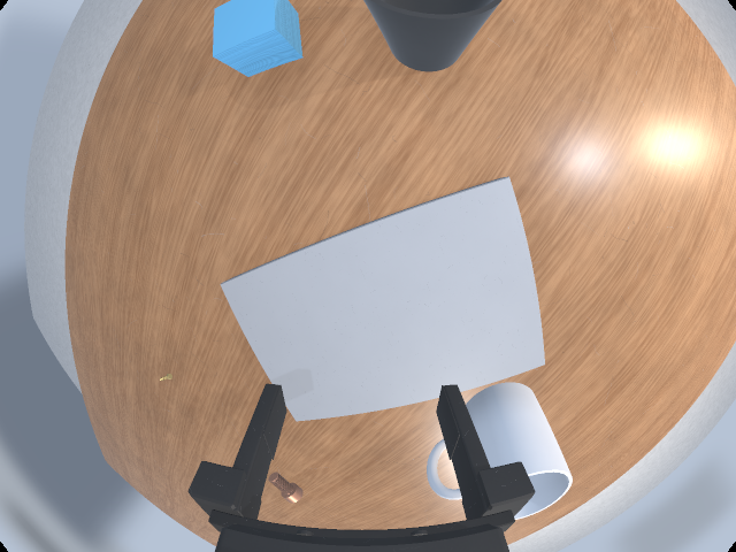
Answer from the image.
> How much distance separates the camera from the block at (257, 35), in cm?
Approximately 13.5 cm.
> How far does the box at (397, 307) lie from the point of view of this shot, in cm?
Approximately 21.1 cm.
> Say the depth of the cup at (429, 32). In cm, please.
Approximately 10.6 cm.
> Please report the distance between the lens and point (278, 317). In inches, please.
Approximately 9.1 in.
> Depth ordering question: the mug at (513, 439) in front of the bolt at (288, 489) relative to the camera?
Yes.
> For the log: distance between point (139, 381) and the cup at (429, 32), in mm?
Approximately 571 mm.
